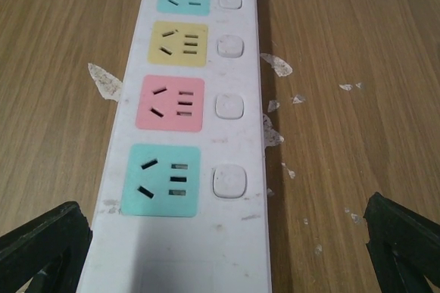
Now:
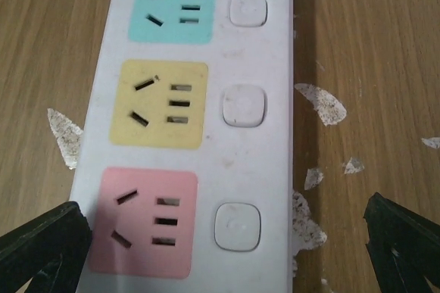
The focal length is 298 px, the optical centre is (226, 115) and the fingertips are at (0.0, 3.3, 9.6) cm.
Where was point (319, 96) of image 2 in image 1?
[274, 60]
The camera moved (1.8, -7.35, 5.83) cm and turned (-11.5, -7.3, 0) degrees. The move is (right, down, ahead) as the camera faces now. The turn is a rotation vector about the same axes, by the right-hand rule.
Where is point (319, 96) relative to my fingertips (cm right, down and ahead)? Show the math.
In image 1: (274, 60)
Lens distortion: small
With the camera's turn undone = (274, 60) rotated by (11.5, 7.3, 0) degrees = (318, -8)
Parallax in y = -8 - 96 = -104 px
Pixels from centre = -8 - 115 = -123 px
Depth = (focal length × move down - pixels from centre × move ahead) / parallax = (298 × (-7.35) - (-123) × 5.83) / (-104) = (-2190.3 - (-717.09)) / (-104) = -1473.21 / (-104) = 14.2 cm
Right of the camera = (x - centre x) × depth / focal length = (319 - 226) × 14.2 / 298 = 4.4 cm
Down from the camera = (y - centre y) × depth / focal length = (96 - 115) × 14.2 / 298 = -0.9 cm
From the fingertips = (right, down, depth) - fingertips = (4.4, -0.9, 14.2) - (0.0, 3.3, 9.6) = (4.4, -4.2, 4.6) cm
Would the fingertips close on that exact spot? no
